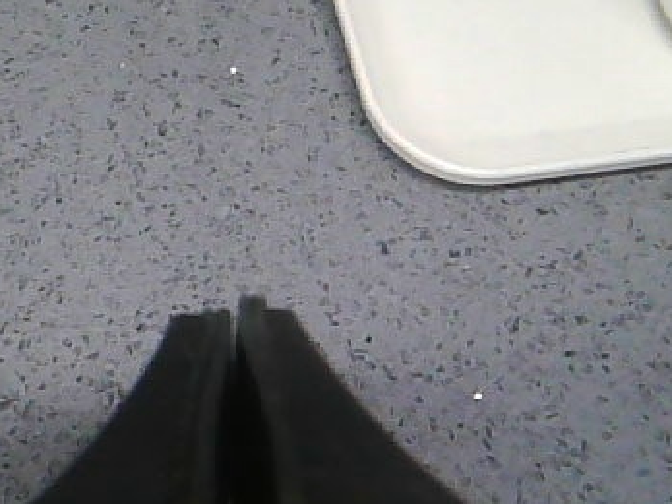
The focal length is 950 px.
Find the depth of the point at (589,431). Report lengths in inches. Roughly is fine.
10 inches
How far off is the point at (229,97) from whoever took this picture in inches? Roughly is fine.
11 inches
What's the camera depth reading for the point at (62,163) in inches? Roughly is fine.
11 inches
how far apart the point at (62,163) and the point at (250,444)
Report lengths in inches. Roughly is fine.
8 inches
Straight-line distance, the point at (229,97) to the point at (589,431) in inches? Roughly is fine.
5 inches
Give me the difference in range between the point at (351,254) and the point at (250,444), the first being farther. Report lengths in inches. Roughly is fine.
7 inches
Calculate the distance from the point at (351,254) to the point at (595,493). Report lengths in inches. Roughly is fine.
3 inches
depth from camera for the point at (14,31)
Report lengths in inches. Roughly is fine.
11 inches
